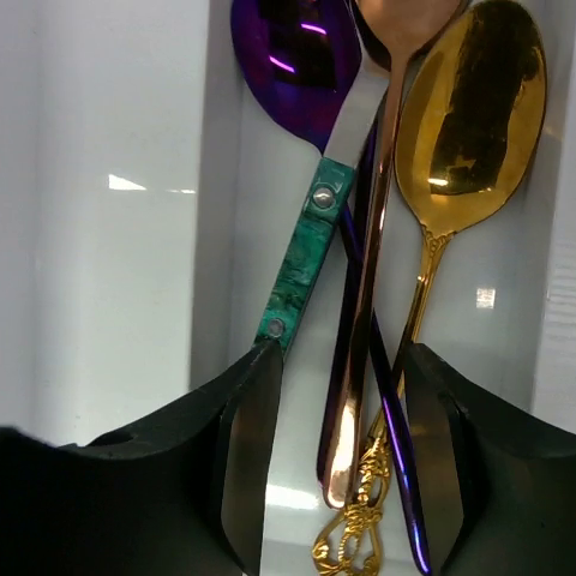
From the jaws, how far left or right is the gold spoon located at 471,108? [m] Right by 0.036 metres
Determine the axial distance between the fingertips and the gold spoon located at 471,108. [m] 0.043 metres
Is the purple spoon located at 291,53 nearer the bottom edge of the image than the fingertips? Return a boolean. False
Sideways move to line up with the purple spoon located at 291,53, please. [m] Left by 0.015 metres
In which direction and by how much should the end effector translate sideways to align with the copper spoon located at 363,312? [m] Right by 0.007 metres
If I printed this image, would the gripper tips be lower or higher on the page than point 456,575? Higher
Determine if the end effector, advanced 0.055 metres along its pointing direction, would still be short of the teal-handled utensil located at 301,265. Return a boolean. False
